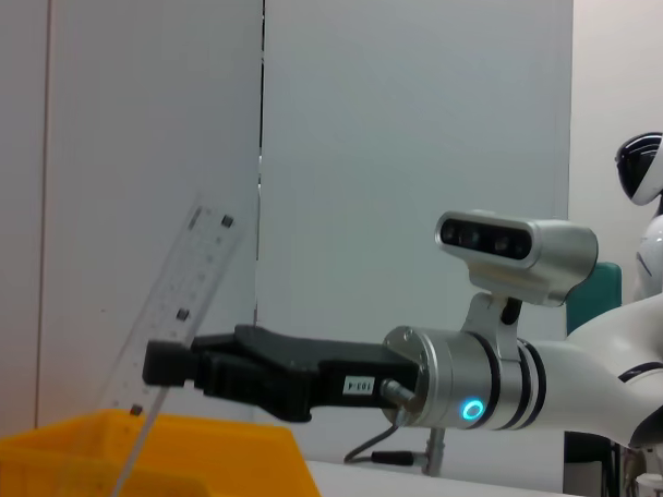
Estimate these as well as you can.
From the viewpoint of this photo, point [400, 275] is 0.84 m away.
Looking at point [55, 422] and point [645, 45], the camera sits closer to point [55, 422].
Along the camera's viewing axis, point [417, 195] is 0.84 m out.
